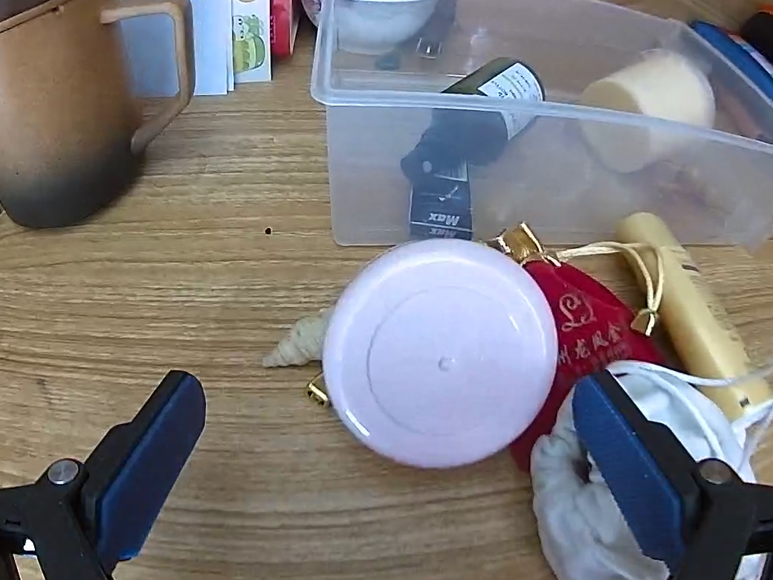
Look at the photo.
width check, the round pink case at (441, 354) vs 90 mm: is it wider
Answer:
Nope.
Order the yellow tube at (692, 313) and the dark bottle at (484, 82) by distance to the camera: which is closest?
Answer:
The yellow tube.
